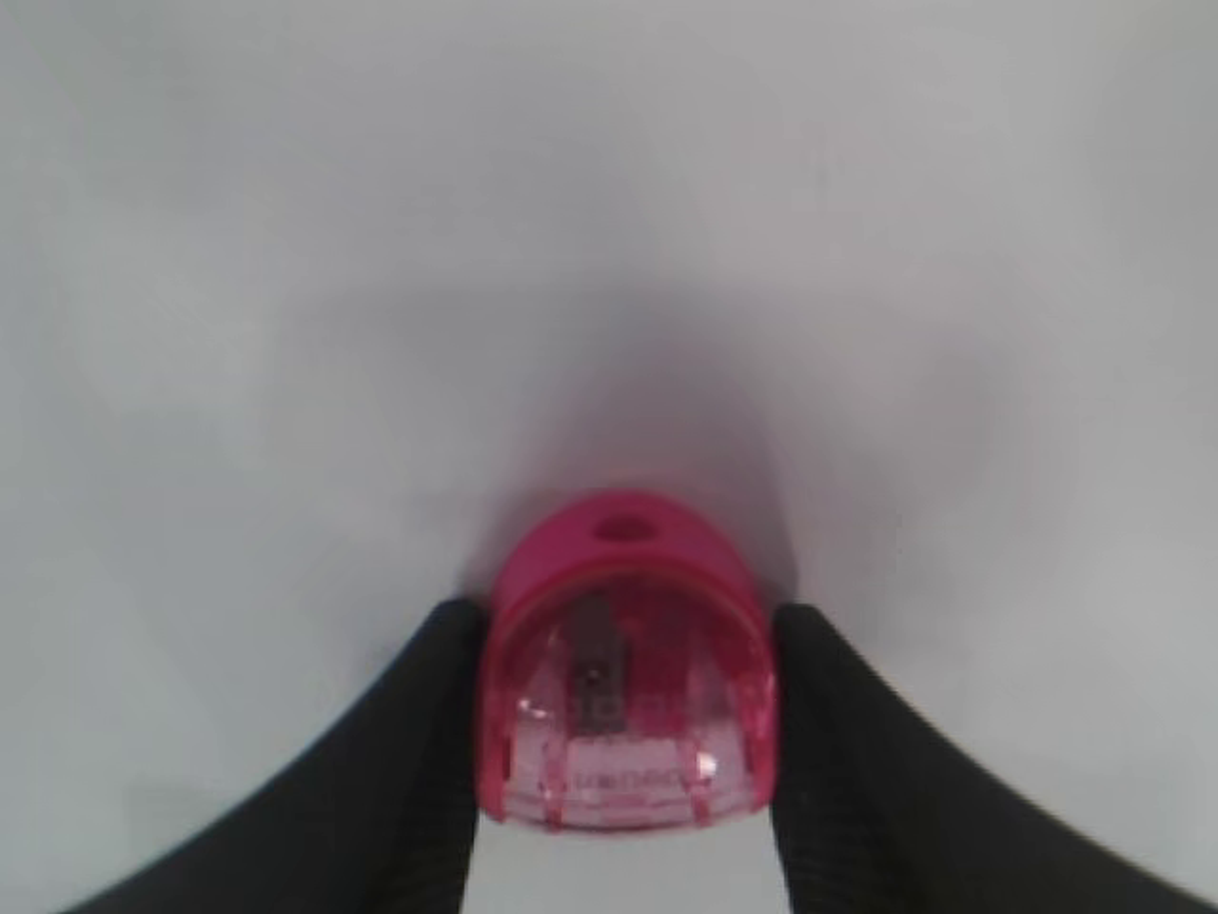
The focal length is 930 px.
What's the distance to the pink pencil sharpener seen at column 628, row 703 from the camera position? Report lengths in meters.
0.107 meters.
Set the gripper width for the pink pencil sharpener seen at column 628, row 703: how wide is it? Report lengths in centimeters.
3.3 centimeters.
